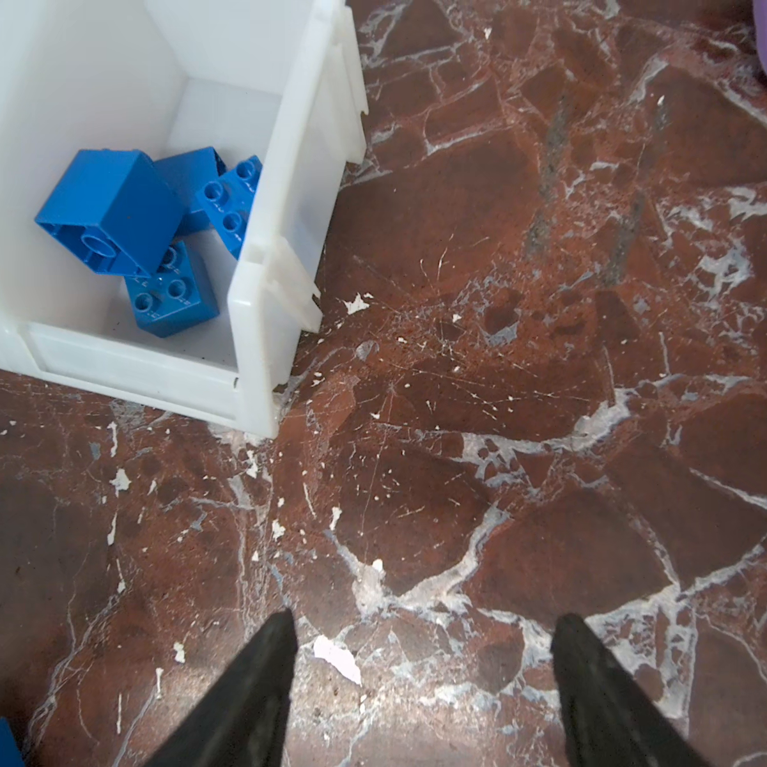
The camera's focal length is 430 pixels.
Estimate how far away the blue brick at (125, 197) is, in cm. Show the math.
True size ≈ 5.2 cm
Endpoints: (83, 261), (150, 160)
Apparent size = sqrt((150 - 83)^2 + (261 - 160)^2) = 121 px
Distance from the camera = focal length * true size / apparent size = 430 * 5.2 / 121 = 18.5 cm
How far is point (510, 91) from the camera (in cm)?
24.1
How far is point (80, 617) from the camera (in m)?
0.20
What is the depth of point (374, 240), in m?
0.23
